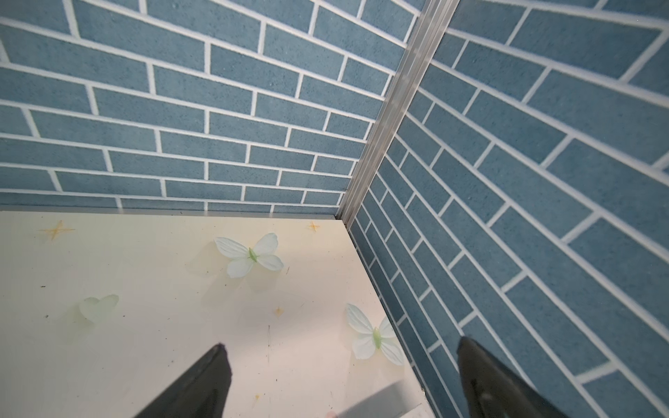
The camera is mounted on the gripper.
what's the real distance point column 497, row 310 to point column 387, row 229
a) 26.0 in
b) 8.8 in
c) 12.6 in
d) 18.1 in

b)

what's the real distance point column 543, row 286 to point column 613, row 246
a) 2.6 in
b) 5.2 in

a)

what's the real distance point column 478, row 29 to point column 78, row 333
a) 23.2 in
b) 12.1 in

a)

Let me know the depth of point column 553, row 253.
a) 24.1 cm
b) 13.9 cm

a)

